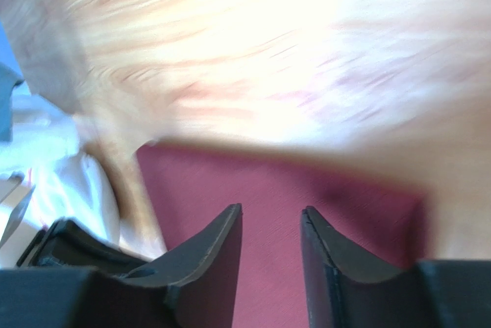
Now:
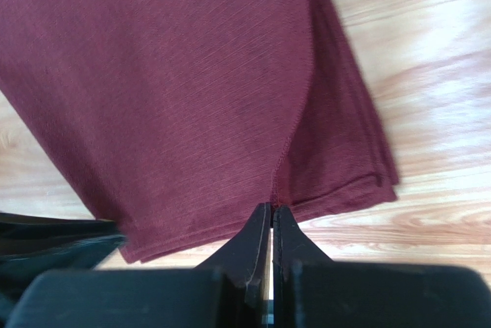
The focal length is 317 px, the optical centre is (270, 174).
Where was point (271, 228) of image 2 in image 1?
on the gripper
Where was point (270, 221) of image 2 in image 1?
on the gripper
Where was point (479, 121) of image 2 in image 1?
out of view
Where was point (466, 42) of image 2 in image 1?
out of view
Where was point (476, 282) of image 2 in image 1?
on the gripper
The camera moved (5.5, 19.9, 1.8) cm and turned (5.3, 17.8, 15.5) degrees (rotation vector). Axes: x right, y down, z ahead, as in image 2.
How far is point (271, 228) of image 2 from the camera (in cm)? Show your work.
Same point in image 1: it moves with the camera, so can't triangulate
Depth by eye ≈ 11.2 cm
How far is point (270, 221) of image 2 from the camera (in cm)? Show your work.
Same point in image 1: it moves with the camera, so can't triangulate
Depth by eye ≈ 11.9 cm
